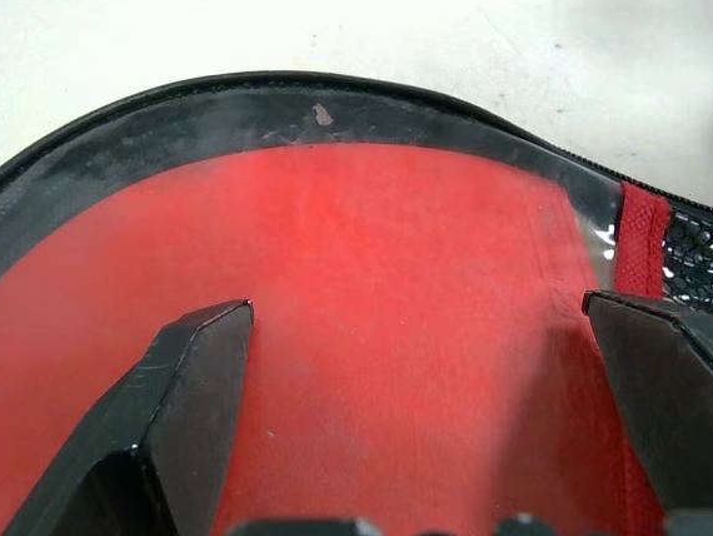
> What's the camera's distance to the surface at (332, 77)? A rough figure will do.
13 centimeters
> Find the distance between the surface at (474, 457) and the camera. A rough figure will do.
9 centimeters
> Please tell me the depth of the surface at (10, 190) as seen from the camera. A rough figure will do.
11 centimeters
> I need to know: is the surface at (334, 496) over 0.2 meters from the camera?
no
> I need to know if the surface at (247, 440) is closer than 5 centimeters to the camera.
no
